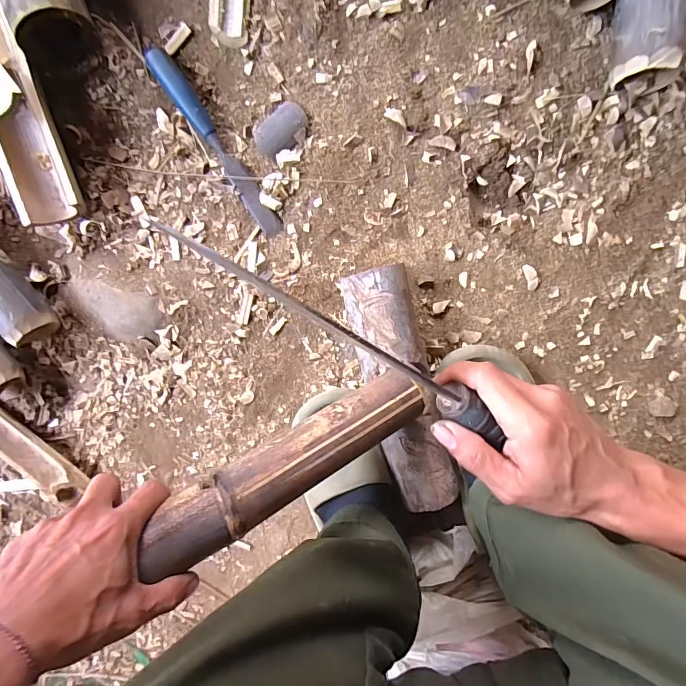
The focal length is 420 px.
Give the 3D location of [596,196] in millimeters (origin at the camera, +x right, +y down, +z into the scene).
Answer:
(279, -161, 456)

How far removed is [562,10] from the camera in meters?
0.428

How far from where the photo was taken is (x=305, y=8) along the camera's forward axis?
44.3cm

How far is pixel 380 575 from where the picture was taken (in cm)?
35.4

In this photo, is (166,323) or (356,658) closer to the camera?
(356,658)

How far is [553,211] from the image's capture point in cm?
46.2

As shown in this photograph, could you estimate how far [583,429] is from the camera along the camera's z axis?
0.259 m

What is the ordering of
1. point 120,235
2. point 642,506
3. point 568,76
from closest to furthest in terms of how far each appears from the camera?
point 642,506 → point 568,76 → point 120,235

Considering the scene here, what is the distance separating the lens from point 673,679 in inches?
6.81

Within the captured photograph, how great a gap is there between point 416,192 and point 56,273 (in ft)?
1.428

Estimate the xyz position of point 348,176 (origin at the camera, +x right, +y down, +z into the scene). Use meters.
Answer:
(0.006, -0.188, 0.468)

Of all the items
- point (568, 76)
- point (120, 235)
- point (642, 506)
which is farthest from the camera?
point (120, 235)

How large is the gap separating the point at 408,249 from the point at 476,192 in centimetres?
10.1

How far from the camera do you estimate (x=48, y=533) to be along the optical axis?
10.54 inches

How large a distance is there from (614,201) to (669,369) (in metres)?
0.201

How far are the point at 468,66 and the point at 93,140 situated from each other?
1.410 feet

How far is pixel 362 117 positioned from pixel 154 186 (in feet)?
0.833

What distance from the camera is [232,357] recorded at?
506 mm

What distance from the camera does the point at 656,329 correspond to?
468mm

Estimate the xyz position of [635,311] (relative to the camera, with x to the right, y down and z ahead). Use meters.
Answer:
(0.330, -0.035, 0.468)

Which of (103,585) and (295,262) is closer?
(103,585)

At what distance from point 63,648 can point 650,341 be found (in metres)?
0.583
